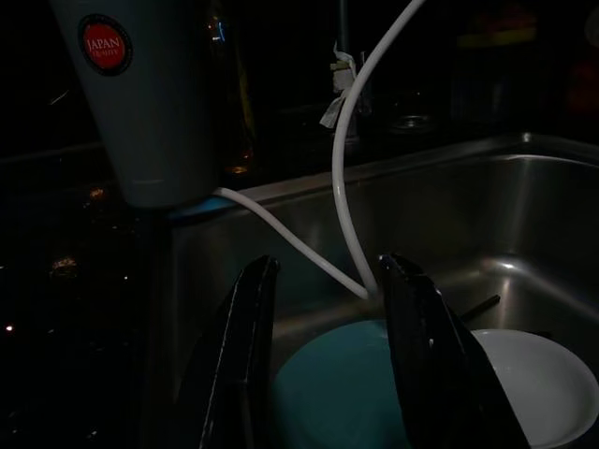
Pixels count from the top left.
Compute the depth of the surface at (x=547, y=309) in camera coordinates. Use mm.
478
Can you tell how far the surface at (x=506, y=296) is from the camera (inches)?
20.0
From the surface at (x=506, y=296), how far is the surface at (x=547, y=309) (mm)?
47
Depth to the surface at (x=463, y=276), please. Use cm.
53.8
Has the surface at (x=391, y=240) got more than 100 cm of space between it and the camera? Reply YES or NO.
NO
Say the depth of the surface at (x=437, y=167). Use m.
0.485
